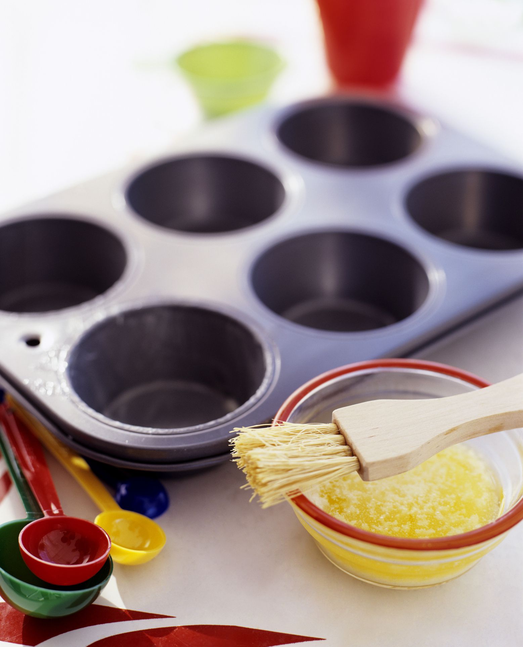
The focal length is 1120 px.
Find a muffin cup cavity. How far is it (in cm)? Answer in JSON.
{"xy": [168, 367], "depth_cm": 53.8}
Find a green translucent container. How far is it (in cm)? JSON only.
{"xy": [229, 74], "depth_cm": 74.6}
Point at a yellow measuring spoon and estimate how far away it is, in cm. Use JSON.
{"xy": [112, 516], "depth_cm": 44.5}
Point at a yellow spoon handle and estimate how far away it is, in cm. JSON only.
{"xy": [68, 460], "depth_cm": 47.0}
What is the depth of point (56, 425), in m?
0.461
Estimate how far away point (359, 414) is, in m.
0.411
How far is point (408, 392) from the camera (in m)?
0.470
